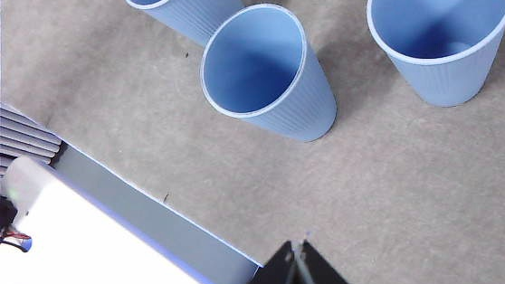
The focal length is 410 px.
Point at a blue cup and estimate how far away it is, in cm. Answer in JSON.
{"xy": [439, 11], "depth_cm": 30.3}
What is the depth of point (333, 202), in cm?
35.0
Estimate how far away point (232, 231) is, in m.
0.382
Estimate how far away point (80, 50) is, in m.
0.525
